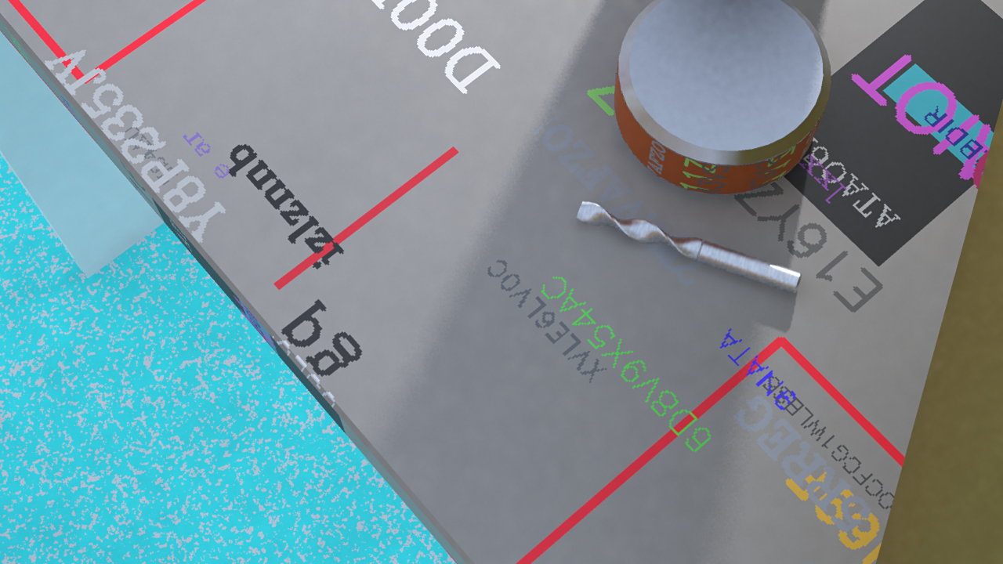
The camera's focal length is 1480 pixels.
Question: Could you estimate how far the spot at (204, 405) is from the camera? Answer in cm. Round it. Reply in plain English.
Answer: About 139 cm from the camera.

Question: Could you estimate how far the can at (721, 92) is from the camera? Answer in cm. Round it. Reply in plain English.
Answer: About 59 cm from the camera.

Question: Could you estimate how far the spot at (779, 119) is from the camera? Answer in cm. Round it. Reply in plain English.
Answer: About 58 cm from the camera.

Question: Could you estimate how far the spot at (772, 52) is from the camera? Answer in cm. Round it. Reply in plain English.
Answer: About 59 cm from the camera.

